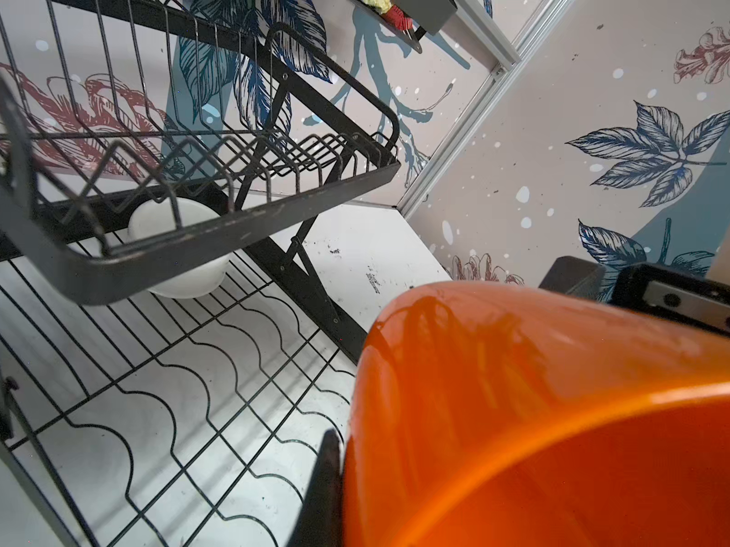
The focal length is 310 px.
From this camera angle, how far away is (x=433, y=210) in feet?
2.965

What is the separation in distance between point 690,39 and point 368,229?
626 mm

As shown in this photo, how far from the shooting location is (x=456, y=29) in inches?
23.58

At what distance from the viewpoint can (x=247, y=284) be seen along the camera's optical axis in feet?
1.287

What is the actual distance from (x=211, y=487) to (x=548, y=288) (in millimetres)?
278

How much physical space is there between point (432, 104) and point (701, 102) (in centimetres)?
44.9

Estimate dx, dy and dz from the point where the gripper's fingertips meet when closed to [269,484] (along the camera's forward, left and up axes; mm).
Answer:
(177, 78, -126)

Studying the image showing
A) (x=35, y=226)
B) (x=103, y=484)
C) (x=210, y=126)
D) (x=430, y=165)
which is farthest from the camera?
(x=430, y=165)

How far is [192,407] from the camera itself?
27.0 centimetres

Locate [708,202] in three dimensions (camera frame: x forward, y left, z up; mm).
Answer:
(551, -568, 112)

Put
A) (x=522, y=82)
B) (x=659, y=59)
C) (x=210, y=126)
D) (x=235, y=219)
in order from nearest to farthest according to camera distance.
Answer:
(x=235, y=219)
(x=210, y=126)
(x=659, y=59)
(x=522, y=82)

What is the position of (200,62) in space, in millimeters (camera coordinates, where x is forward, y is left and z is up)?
(411, 233, 278)

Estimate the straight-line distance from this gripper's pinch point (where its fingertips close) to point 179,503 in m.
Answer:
0.220

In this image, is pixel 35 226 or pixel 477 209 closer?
pixel 35 226

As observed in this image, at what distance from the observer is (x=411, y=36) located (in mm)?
395

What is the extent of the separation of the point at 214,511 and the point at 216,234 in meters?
0.236

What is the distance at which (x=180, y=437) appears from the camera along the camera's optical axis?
0.823 feet

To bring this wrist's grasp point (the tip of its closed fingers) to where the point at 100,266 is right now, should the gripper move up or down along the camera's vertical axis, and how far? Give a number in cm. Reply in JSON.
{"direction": "up", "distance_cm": 5.1}

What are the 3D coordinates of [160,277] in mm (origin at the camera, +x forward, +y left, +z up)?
(94, 66, -1)

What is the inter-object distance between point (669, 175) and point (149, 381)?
32.71 inches

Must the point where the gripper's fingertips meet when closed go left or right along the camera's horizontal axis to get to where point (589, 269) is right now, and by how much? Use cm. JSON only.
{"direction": "right", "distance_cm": 11.5}

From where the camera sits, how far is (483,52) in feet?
2.218

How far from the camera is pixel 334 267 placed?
55.6 centimetres

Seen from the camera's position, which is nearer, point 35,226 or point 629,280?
point 35,226

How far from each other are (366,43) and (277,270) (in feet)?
1.343

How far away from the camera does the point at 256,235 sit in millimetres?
132

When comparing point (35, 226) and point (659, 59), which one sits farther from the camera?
point (659, 59)
